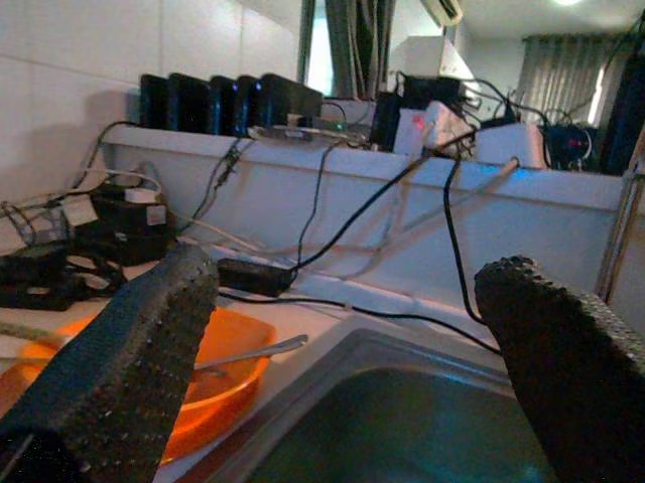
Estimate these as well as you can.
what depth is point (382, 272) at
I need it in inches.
22.4 inches
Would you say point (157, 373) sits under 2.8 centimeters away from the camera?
no
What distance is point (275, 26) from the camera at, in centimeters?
120.2 centimeters
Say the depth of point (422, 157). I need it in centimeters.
49.7 centimeters
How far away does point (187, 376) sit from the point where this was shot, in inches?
3.2 inches
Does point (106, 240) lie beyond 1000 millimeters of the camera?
no
